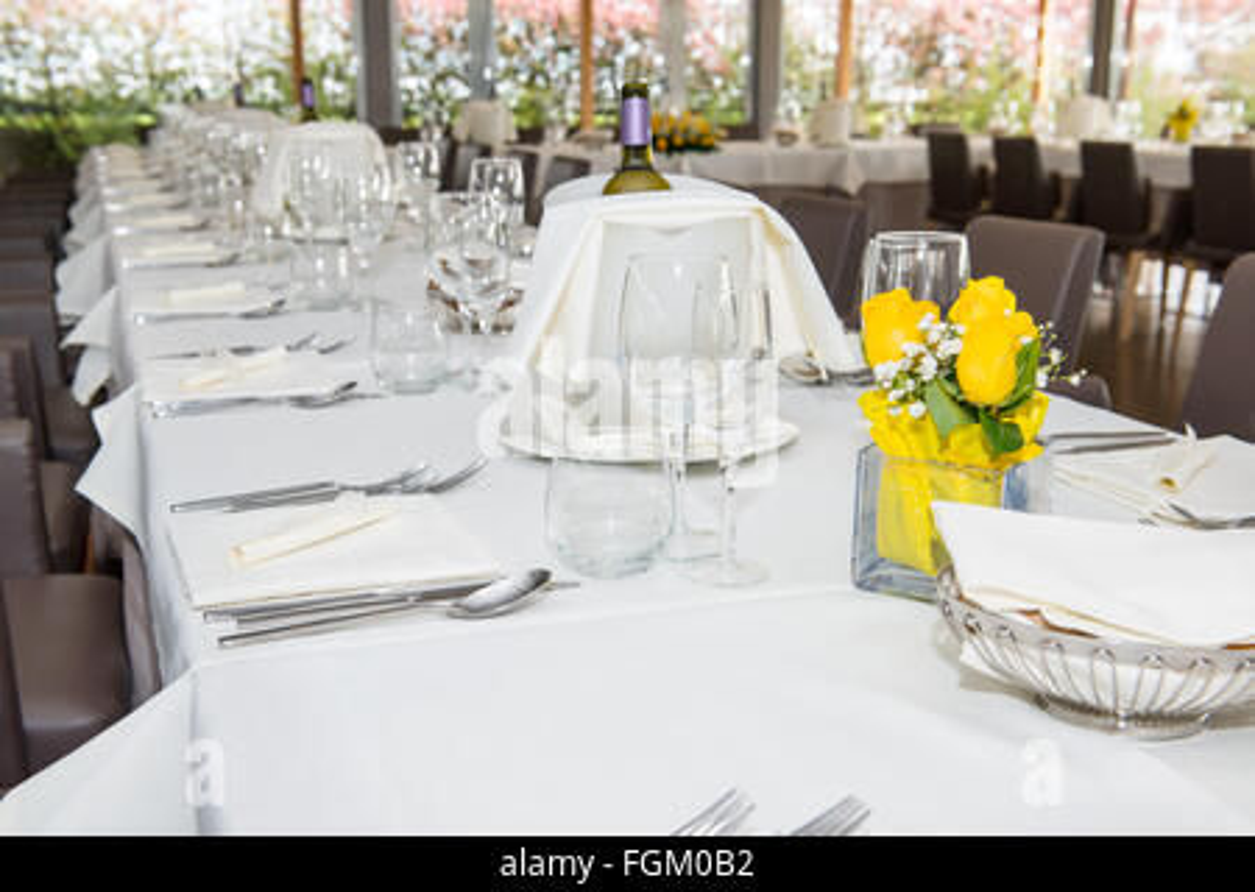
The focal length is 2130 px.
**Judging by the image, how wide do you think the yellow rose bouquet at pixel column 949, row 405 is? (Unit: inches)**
Approx. 4.5 in

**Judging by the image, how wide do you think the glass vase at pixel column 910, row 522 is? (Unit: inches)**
Approx. 3.7 in

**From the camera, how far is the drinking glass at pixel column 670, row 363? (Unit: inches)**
Approx. 57.1 in

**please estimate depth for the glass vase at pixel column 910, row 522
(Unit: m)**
Approx. 1.401 m

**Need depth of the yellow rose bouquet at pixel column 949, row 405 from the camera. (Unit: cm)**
Approx. 139.6 cm

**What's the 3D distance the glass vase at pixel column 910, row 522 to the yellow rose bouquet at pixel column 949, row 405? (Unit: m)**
Approx. 0.081 m

